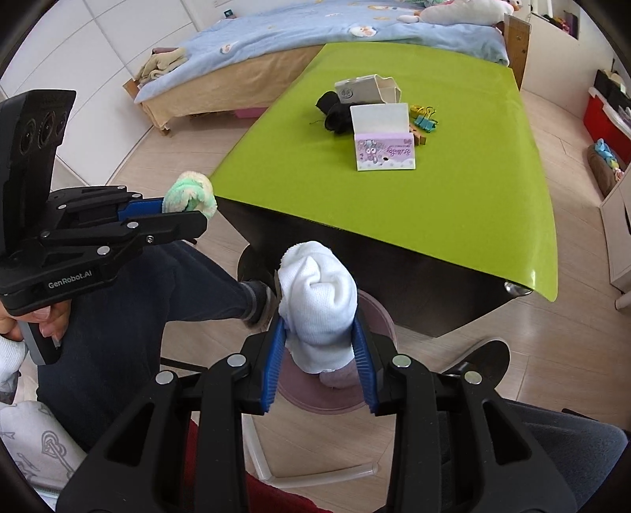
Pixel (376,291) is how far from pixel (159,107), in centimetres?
roughly 154.0cm
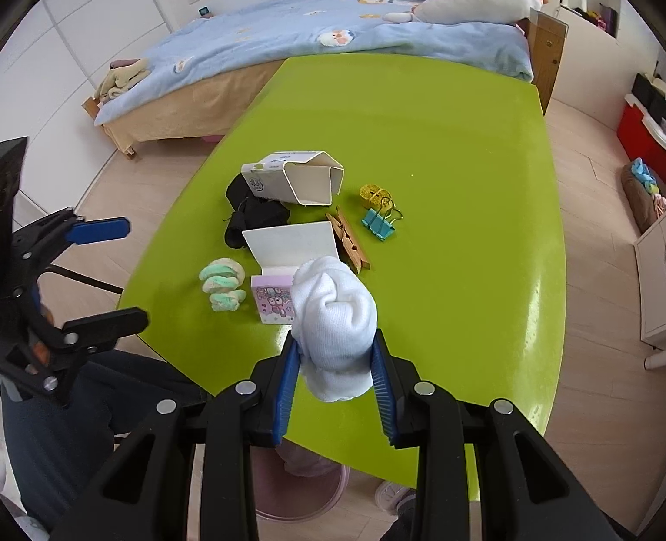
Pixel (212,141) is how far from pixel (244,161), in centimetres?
roughly 93.7cm
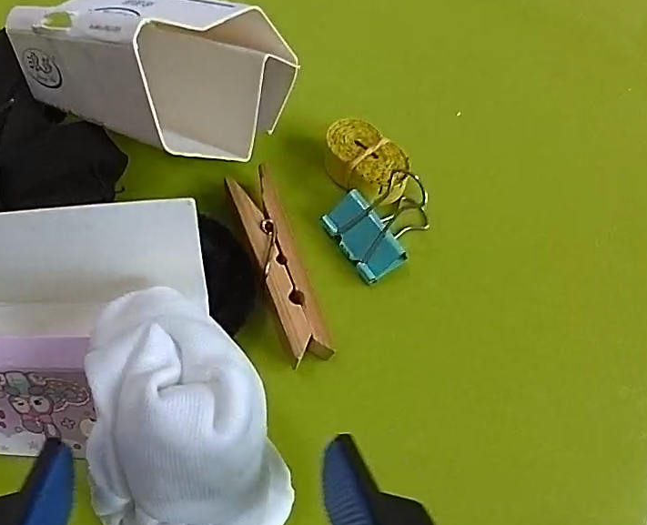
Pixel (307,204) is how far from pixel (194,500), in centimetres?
roughly 10.3cm
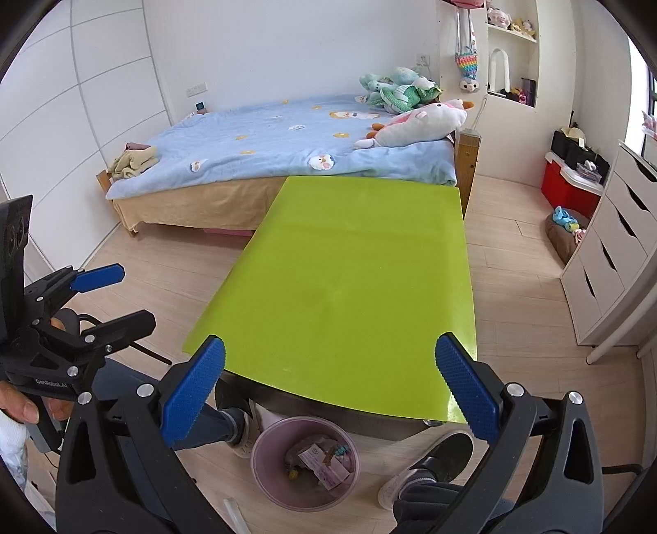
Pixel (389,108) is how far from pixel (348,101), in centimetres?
roughly 37.7cm
